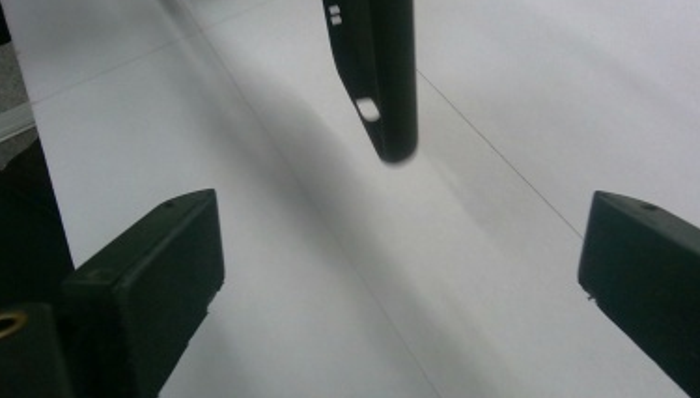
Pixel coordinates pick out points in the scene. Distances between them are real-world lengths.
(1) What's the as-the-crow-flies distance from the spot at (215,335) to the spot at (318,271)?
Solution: Approximately 50 millimeters
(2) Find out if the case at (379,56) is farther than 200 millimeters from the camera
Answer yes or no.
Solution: No
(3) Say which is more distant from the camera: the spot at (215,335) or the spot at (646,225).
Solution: The spot at (215,335)
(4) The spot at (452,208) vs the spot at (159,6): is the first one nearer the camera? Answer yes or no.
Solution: Yes
